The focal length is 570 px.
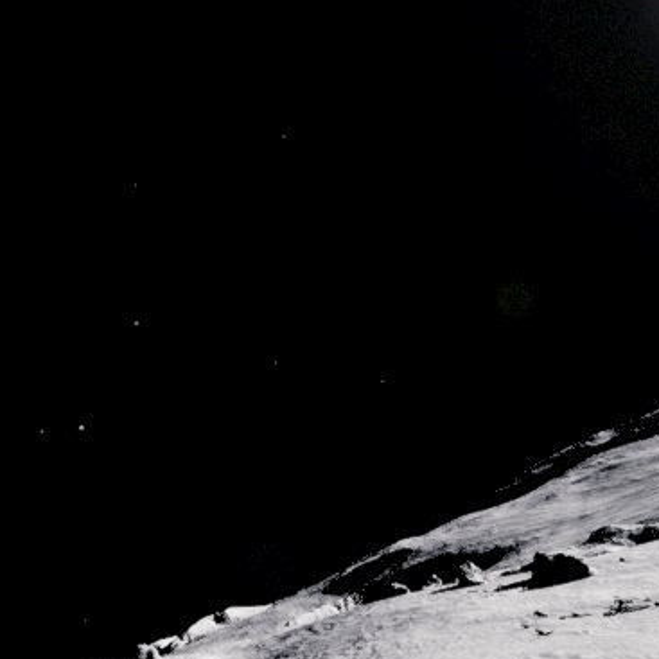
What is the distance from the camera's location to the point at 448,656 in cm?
2435

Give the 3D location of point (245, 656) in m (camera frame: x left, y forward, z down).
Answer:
(9.73, 64.71, 39.49)

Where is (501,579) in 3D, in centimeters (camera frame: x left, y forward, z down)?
(-1852, 5589, 2725)

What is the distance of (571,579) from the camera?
139 feet

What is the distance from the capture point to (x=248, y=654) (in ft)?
214

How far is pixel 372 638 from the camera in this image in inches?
1449

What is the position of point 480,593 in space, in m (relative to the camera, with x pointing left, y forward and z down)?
(-13.12, 45.27, 23.29)

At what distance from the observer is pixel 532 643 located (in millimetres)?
23050

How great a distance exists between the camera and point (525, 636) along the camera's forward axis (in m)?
24.8

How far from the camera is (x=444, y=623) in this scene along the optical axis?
33.3 meters

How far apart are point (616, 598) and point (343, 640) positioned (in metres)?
21.5

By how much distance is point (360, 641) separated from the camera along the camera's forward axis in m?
37.1

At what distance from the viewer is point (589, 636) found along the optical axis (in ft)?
72.6
